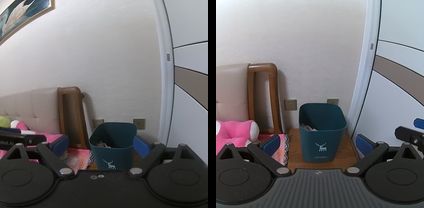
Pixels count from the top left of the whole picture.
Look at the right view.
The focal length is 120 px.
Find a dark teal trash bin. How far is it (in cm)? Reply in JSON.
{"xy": [322, 132], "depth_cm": 46.6}
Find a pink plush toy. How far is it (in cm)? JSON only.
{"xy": [220, 134], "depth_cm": 44.4}
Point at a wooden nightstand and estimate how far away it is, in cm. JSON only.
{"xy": [295, 153], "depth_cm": 66.1}
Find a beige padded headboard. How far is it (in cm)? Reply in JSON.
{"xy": [220, 89], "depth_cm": 49.0}
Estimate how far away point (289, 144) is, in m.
0.715
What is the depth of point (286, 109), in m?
0.767
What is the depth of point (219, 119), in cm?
55.6
